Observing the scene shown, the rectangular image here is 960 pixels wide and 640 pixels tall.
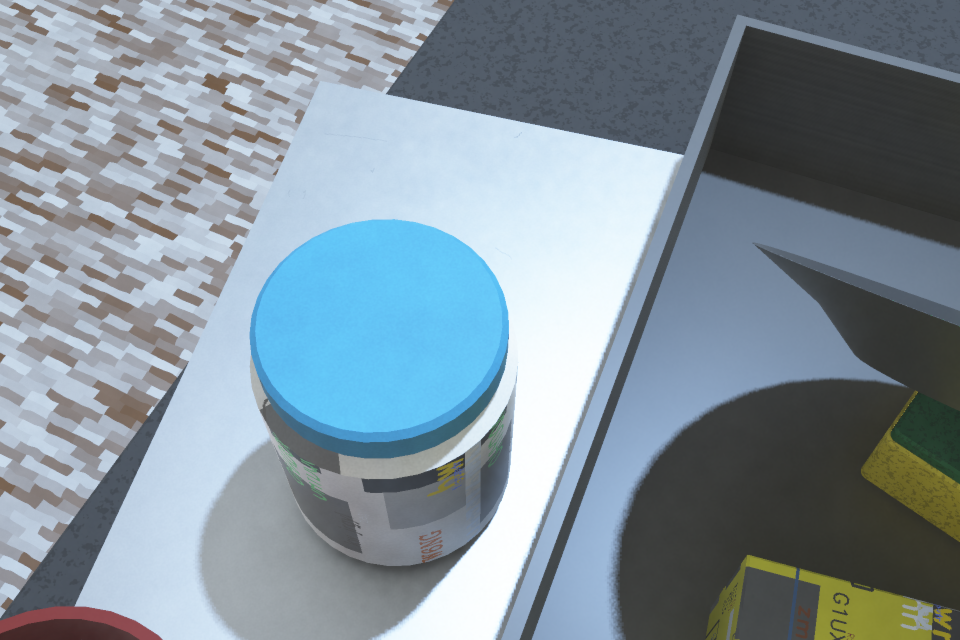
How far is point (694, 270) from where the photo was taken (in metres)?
0.429

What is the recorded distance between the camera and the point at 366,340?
294mm

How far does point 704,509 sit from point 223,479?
17.6 cm

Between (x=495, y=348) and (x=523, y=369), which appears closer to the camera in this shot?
(x=495, y=348)

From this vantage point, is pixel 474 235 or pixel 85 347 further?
pixel 85 347

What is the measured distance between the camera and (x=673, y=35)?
50.3 centimetres

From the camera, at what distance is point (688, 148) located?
1.210 feet

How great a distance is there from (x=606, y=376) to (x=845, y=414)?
125mm

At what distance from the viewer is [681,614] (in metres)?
0.356

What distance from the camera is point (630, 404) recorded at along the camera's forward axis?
0.397 m

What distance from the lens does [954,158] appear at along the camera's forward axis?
0.415m

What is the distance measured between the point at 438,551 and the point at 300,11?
1.623m

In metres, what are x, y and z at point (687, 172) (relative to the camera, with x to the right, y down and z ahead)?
(0.072, -0.051, 0.363)

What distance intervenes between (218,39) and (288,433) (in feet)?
5.338

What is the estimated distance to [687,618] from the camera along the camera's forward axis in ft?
1.167

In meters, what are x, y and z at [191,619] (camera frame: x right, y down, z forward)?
(-0.099, 0.103, 0.358)

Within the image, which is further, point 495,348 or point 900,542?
point 900,542
